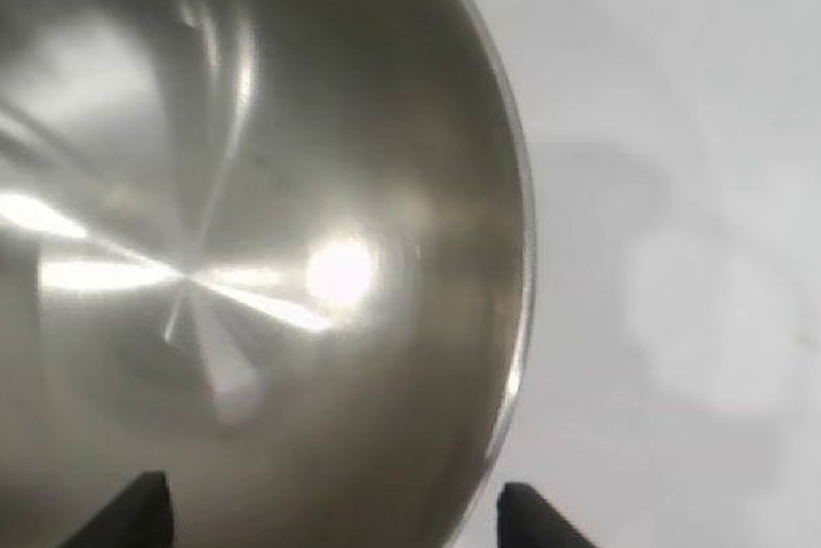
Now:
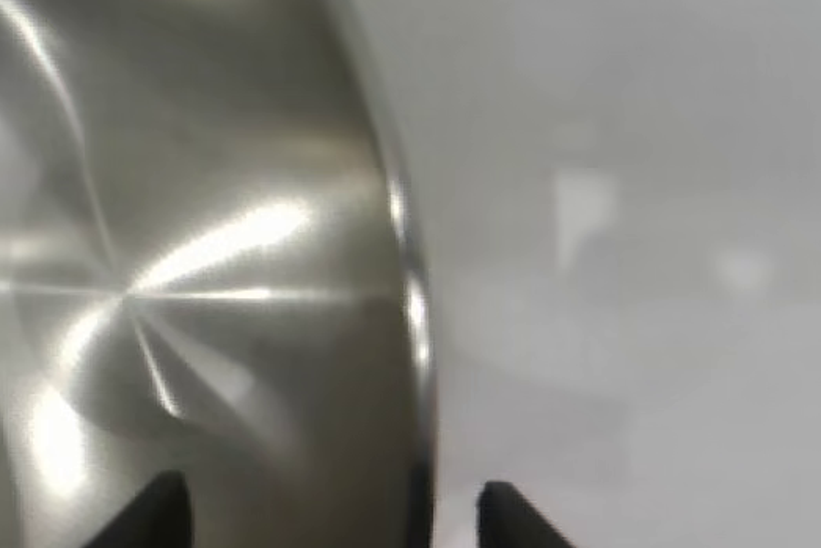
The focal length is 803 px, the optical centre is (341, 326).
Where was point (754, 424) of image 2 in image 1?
[643, 414]
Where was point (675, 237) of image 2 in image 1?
[607, 277]
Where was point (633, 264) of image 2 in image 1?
[576, 292]
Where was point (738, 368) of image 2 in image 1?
[637, 373]
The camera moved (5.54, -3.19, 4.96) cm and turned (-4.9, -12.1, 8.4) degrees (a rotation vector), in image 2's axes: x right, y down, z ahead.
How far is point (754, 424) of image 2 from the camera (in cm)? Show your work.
Same point in image 1: (643, 414)
Lens distortion: small
Corrected for the turn = (643, 414) rotated by (4.9, 12.1, -8.4) degrees = (861, 288)
Parallax in y = 288 - 424 = -136 px
Pixels from centre = 288 - 326 = -38 px
Depth = (focal length × move down - pixels from centre × move ahead) / parallax = (803 × (-3.19) - (-38) × 4.96) / (-136) = (-2561.57 - (-188.48)) / (-136) = -2373.09 / (-136) = 17.4 cm
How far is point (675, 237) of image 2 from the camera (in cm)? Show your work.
Same point in image 1: (607, 277)
Lens distortion: small
Corrected for the turn = (607, 277) rotated by (4.9, 12.1, -8.4) degrees = (800, 143)
Parallax in x = 800 - 675 = 125 px
Pixels from centre = 800 - 341 = 459 px
Depth = (focal length × move right - pixels from centre × move ahead) / parallax = (803 × 5.54 - 459 × 4.96) / 125 = (4448.62 - 2276.64) / 125 = 2171.98 / 125 = 17.4 cm
